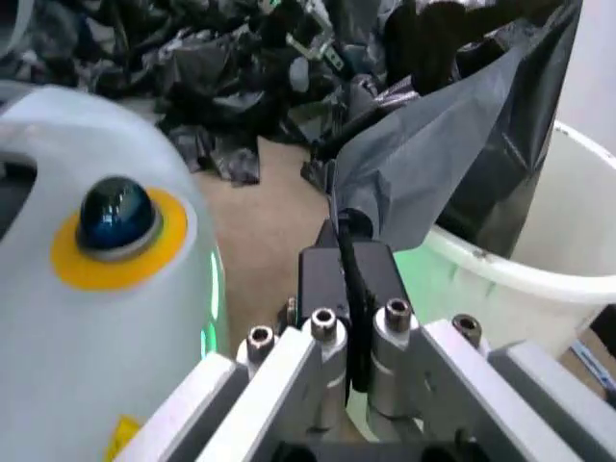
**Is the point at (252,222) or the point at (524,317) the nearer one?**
the point at (524,317)

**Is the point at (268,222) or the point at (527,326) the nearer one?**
the point at (527,326)

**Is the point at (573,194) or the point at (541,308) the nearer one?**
the point at (541,308)

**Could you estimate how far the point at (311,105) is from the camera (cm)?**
~70 centimetres

